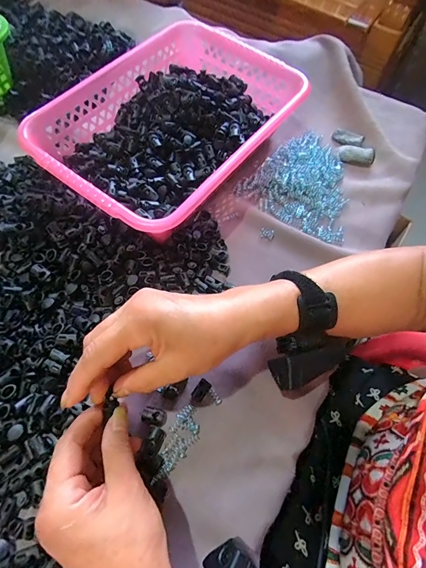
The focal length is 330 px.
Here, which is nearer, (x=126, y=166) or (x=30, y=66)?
(x=126, y=166)

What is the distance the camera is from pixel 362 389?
1.347ft

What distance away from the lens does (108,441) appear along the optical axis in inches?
9.59

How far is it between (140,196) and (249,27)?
1.199 meters

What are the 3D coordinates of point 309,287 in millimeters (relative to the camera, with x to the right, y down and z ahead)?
(83, 3, 284)

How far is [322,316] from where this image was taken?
0.921 feet

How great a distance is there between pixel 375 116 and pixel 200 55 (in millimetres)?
275

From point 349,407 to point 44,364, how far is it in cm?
34.1

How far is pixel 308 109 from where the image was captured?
0.499m

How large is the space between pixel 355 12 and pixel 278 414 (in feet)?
4.957

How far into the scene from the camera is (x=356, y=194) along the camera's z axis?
0.441 meters

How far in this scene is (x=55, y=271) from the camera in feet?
1.125

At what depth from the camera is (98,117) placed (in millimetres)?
419

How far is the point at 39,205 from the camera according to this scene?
0.352 metres

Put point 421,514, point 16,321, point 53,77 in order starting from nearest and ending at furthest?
point 421,514, point 16,321, point 53,77

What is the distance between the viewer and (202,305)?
0.814ft

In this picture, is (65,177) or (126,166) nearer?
(65,177)

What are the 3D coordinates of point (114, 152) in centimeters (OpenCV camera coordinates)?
(-12.2, -16.4, 40.9)

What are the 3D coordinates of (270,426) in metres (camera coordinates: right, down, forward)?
(0.054, 0.133, 0.307)

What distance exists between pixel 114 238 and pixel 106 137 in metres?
0.146

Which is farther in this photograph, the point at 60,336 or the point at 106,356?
the point at 60,336

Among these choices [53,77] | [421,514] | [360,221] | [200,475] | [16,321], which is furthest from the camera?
[53,77]

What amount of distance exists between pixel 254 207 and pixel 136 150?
6.53 inches
